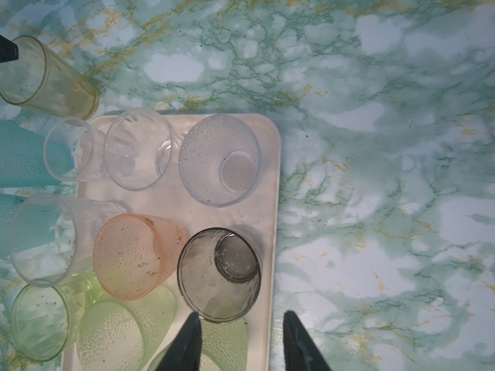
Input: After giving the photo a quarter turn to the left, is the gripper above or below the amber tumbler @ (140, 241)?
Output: Above
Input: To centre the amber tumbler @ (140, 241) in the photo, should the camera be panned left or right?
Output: Left
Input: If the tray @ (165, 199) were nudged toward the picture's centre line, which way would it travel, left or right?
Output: Right
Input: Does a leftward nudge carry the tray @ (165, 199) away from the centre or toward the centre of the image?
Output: Away from the centre
